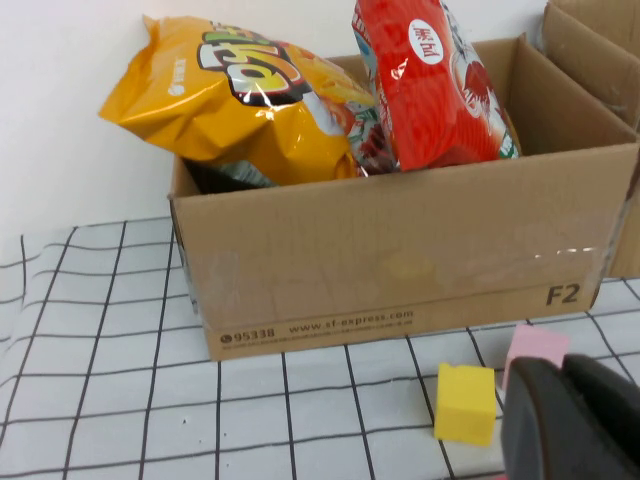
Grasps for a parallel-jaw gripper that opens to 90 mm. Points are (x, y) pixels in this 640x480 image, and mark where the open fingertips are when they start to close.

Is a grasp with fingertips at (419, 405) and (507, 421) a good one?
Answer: Yes

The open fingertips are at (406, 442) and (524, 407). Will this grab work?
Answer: Yes

